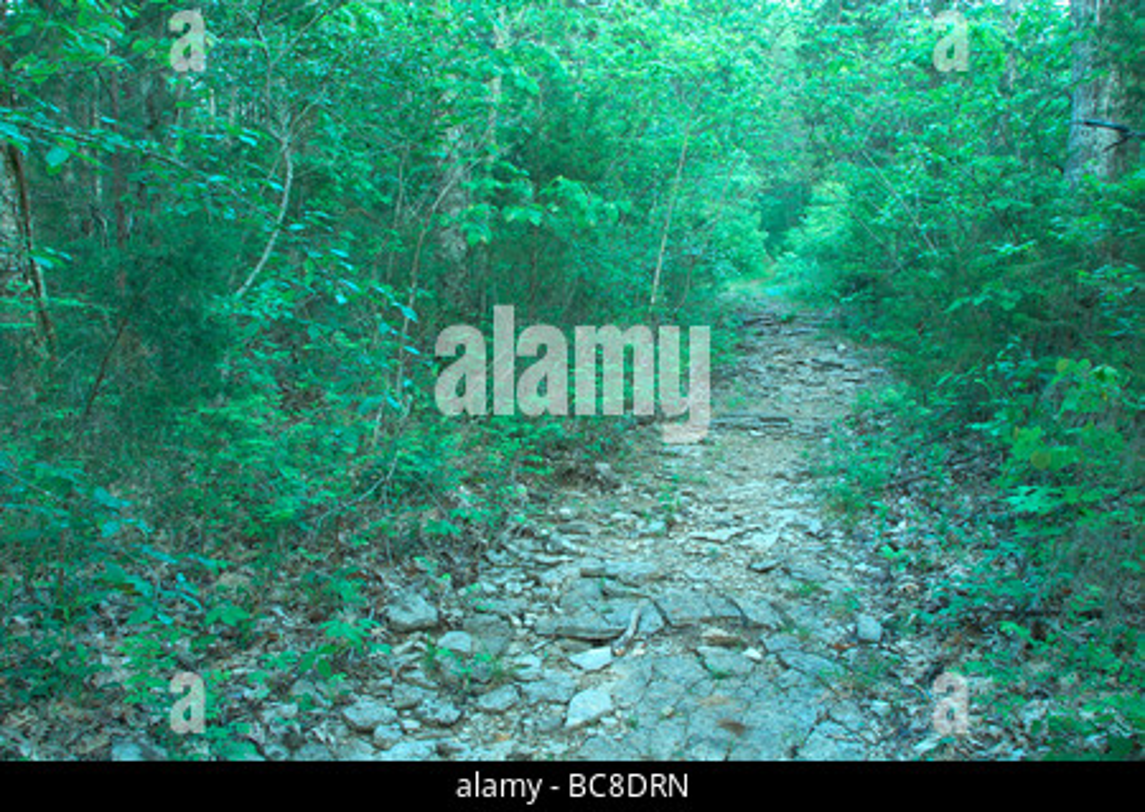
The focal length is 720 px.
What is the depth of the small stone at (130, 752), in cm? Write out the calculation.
Edge pixels: (110, 752), (144, 752)
True size ≈ 13.2 cm
Apparent size = 144 - 110 = 34 px
Distance = focal length · true size / apparent size = 720 · 13.2 / 34 = 279.5 cm
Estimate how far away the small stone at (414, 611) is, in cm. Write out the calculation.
Edge pixels: (384, 611), (438, 611)
True size ≈ 31.1 cm
Apparent size = 438 - 384 = 54 px
Distance = focal length · true size / apparent size = 720 · 31.1 / 54 = 414.7 cm
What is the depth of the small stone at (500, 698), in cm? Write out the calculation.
Edge pixels: (476, 708), (517, 689)
True size ≈ 22.6 cm
Apparent size = √((517 - 476)² + (708 - 689)²) = 45 px
Distance = focal length · true size / apparent size = 720 · 22.6 / 45 = 361.6 cm
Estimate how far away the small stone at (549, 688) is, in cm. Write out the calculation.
Edge pixels: (520, 688), (576, 688)
True size ≈ 28.2 cm
Apparent size = 576 - 520 = 56 px
Distance = focal length · true size / apparent size = 720 · 28.2 / 56 = 362.6 cm
